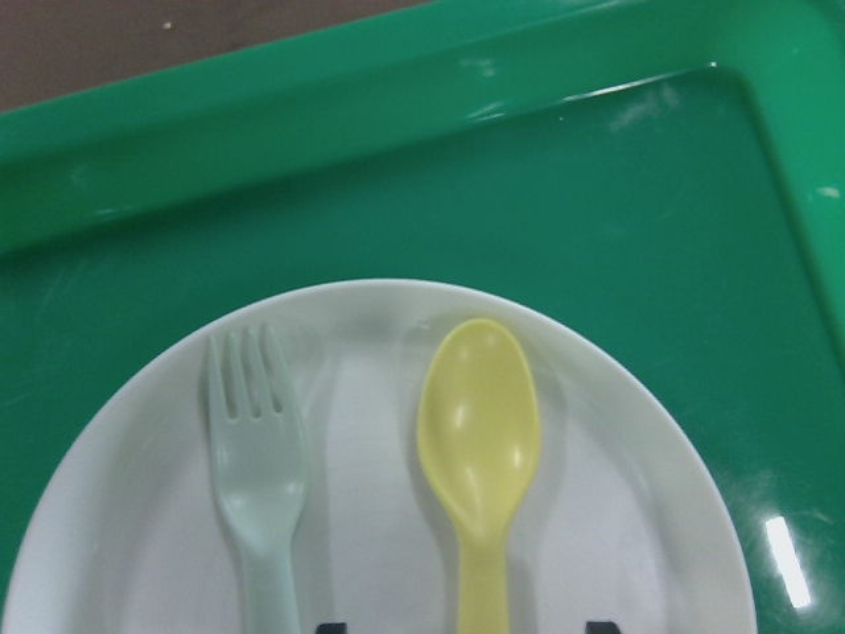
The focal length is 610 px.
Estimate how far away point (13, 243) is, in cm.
18.0
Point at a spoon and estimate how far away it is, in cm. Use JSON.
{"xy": [477, 416], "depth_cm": 16.5}
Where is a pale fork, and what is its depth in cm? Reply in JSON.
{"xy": [259, 469], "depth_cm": 16.4}
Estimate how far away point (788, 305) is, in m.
0.186
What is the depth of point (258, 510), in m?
0.162
